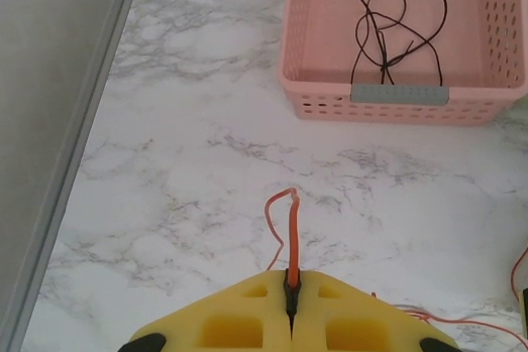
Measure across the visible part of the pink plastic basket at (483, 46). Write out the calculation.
True span ≈ 21.0 cm
Edge pixels: (284, 28), (527, 28)
Span in the image = 527 - 284 = 243 px
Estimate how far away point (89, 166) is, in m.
0.43
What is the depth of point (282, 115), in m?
0.42
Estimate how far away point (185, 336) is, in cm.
6.5
